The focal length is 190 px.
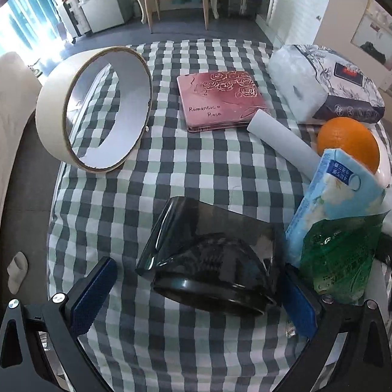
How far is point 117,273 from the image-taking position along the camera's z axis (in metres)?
0.100

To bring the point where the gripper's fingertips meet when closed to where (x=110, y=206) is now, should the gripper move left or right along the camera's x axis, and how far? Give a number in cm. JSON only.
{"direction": "left", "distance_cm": 5.5}

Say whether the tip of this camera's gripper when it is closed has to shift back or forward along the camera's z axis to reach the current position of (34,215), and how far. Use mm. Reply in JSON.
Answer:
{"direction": "forward", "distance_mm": 534}

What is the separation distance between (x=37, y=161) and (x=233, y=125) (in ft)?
3.690

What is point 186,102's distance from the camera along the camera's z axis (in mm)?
135

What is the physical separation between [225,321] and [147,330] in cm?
4.9

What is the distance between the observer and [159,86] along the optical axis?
148mm

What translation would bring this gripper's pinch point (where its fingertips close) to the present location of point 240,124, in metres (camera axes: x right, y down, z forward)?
(0.036, -0.096, 0.003)

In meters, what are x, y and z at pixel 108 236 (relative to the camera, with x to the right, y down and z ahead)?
(-0.056, 0.025, 0.108)

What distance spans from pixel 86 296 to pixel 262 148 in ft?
0.466

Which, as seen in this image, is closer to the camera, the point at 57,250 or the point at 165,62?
the point at 57,250

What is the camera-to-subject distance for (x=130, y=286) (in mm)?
99

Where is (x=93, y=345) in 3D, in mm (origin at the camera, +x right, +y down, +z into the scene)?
(-73, 106, 84)

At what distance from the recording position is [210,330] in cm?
9.1

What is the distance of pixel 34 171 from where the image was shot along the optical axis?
73.2cm

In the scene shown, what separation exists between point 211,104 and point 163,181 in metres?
0.073

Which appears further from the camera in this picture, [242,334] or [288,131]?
[288,131]

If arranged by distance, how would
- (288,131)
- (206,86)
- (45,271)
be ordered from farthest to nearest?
(45,271)
(206,86)
(288,131)

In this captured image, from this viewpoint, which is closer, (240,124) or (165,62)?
(240,124)

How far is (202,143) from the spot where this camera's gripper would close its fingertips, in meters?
0.080

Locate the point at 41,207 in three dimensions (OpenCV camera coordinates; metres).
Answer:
(-0.751, 0.043, 0.672)

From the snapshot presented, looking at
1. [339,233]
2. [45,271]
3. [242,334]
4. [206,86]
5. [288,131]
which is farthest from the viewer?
[45,271]

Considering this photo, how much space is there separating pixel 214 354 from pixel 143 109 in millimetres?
182

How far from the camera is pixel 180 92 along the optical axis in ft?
0.456

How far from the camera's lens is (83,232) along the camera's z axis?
0.109m

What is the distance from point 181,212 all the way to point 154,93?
0.397ft

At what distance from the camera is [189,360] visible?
8.3 centimetres
